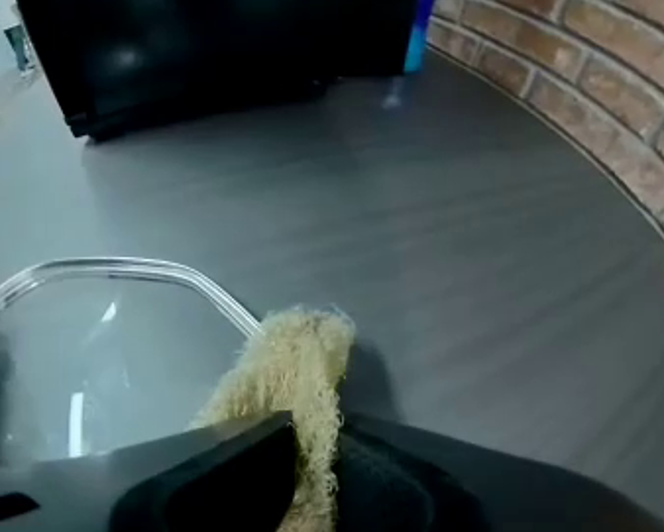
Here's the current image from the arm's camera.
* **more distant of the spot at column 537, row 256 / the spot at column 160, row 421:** the spot at column 537, row 256
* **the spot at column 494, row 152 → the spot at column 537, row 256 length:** 5.4 inches
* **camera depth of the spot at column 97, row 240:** 7.1 inches
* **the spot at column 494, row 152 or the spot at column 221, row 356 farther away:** the spot at column 494, row 152
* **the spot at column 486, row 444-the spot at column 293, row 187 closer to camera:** the spot at column 486, row 444
